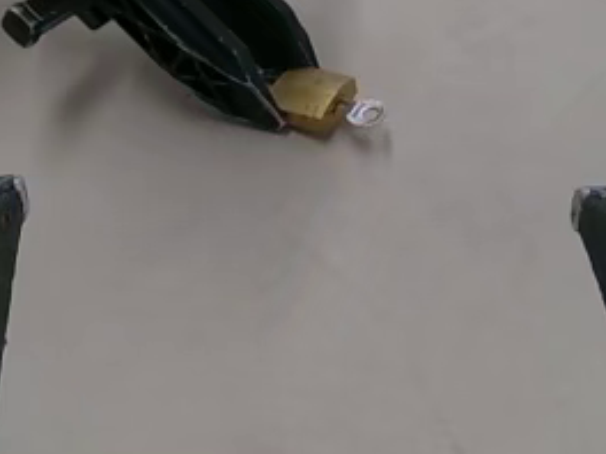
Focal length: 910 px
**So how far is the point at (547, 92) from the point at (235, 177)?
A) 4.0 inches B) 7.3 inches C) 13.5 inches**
A

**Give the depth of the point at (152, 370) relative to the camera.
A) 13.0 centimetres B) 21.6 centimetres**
B

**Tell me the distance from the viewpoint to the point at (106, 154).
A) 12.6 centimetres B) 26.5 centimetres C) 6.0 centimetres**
B

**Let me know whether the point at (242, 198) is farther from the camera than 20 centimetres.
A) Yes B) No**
A

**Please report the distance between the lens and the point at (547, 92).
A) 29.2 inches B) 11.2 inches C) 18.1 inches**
B

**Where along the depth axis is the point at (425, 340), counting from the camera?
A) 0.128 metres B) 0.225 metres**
B

